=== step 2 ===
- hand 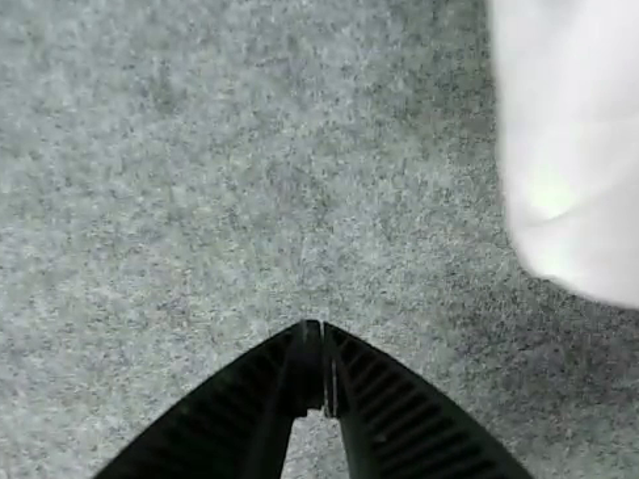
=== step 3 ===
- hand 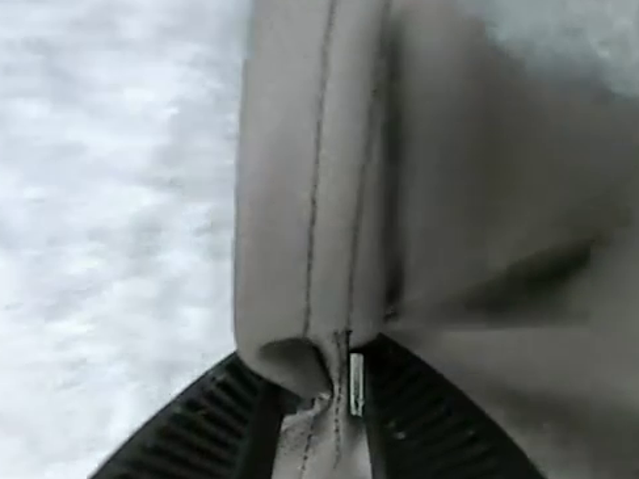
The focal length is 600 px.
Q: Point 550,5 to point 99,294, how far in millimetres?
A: The actual distance between point 550,5 and point 99,294 is close to 99 mm.
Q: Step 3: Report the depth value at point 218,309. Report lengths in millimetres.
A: The camera is separated from point 218,309 by 125 mm.
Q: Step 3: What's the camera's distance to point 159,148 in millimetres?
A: The distance from the camera to point 159,148 is 104 mm.
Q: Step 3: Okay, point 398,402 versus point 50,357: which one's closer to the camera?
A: Depth-wise, of point 398,402 and point 50,357, the nearer is point 398,402.
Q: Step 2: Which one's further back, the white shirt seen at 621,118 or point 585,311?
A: Given the white shirt seen at 621,118 and point 585,311, the farther one from the lens is point 585,311.
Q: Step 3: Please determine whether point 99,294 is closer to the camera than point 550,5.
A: no
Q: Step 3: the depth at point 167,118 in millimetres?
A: The depth of point 167,118 is 101 mm.
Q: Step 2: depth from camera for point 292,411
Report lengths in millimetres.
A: Measured from the camera, point 292,411 is 116 mm away.
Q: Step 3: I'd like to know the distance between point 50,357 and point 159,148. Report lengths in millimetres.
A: Point 159,148 lies at a distance from point 50,357 of about 61 mm.
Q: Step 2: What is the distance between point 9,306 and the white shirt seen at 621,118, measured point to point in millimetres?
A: The direct distance between point 9,306 and the white shirt seen at 621,118 works out to 193 mm.
